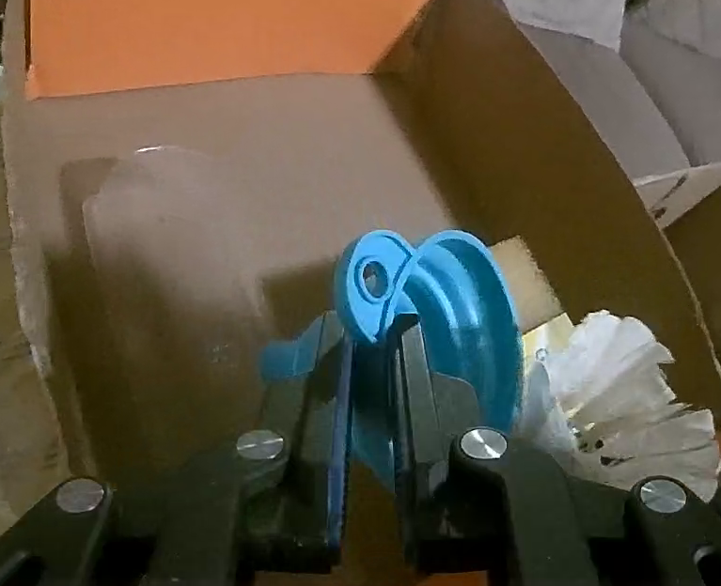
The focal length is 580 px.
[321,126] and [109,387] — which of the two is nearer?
[109,387]

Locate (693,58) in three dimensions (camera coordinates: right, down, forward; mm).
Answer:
(789, -519, 1122)

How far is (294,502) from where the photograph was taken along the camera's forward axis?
7.8cm

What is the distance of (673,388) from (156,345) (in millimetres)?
232

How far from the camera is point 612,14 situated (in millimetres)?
890

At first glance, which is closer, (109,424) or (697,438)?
(697,438)

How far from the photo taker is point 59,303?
215mm

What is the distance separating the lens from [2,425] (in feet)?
0.622

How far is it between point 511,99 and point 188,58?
17.4cm

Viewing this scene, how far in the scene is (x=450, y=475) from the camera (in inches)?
3.24

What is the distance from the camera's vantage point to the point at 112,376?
0.214 meters

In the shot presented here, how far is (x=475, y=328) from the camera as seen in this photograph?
14.4 cm

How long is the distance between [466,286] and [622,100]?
883 mm

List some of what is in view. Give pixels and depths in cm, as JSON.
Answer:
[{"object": "cardboard box", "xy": [525, 107], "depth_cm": 28.9}]

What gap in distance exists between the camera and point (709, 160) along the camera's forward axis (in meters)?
0.928

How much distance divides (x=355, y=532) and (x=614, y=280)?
17.0 centimetres

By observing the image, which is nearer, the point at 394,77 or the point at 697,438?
the point at 697,438

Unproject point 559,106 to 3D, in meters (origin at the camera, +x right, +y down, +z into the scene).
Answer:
(0.103, -0.093, 0.274)
